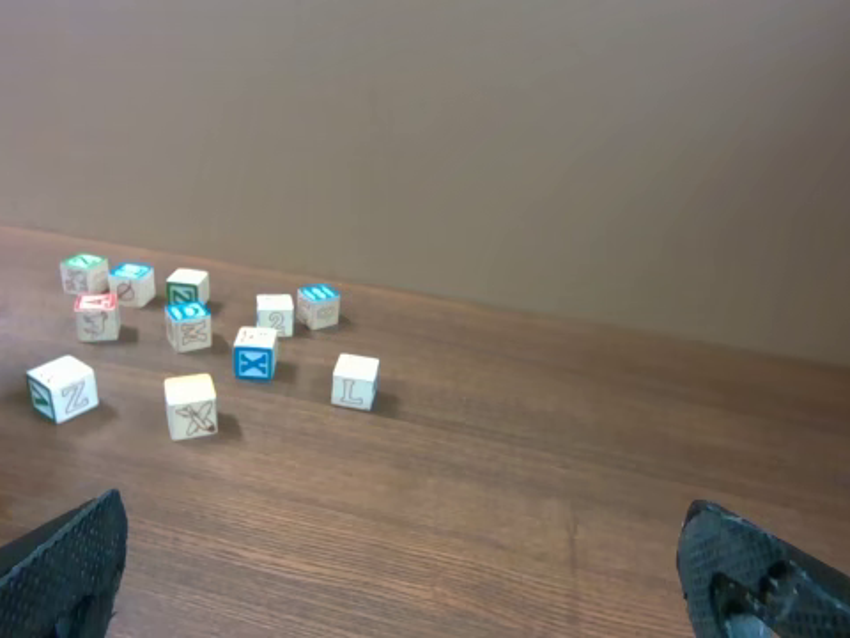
> Between the pale cube at (190, 390) and the blue-faced cube at (254, 346), which object is the closer one to the gripper's fingertips?
The pale cube
> The whitish double block at (61, 381) is the target. Which way does the blue-faced cube at (254, 346) have to move in the image to reach it, right or left?
Left
> Suppose the gripper extends 7 in forward. Do the fingertips end up short of the point level with the whitish double block at (61, 381)?
Yes
